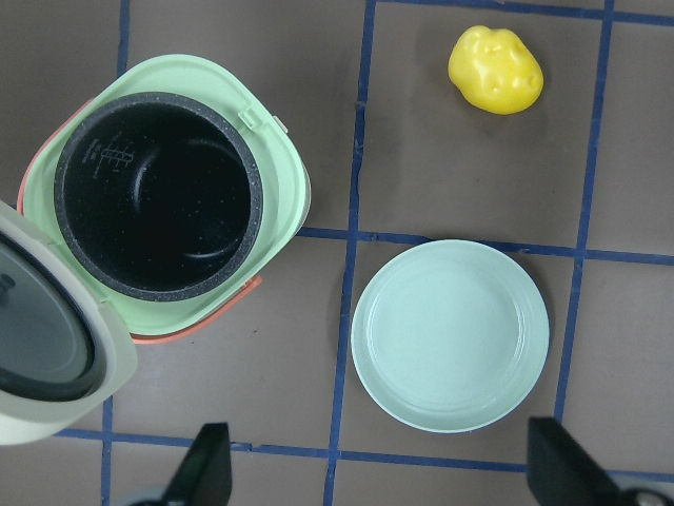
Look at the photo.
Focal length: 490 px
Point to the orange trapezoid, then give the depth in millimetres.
No orange trapezoid in view.
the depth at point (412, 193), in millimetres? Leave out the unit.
503
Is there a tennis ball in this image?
No.
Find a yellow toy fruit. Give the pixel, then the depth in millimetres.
(496, 70), 444 mm
